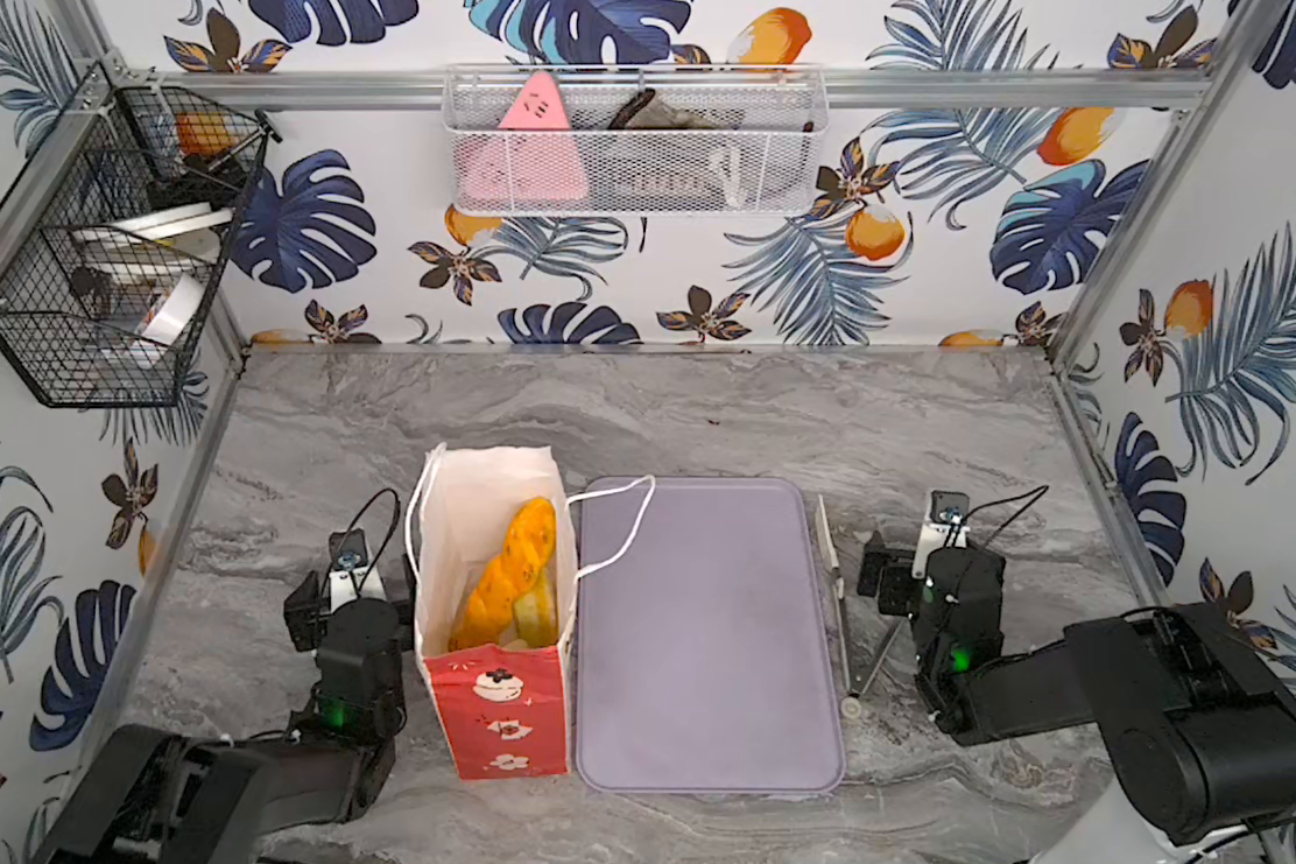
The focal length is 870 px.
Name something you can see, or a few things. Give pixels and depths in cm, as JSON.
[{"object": "black wire basket", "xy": [103, 273], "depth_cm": 82.5}, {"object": "metal items in black basket", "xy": [143, 273], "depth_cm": 83.4}, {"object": "dark items in mesh basket", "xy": [654, 152], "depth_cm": 96.0}, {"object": "pink triangular item", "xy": [529, 159], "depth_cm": 88.5}]
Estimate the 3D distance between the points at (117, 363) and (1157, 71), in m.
1.10
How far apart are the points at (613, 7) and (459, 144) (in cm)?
21.6
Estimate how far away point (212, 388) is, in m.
1.24
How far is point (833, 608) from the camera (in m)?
0.96
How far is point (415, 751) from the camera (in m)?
0.88
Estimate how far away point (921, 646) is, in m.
0.80
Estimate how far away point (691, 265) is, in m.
1.16
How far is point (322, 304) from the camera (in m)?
1.22
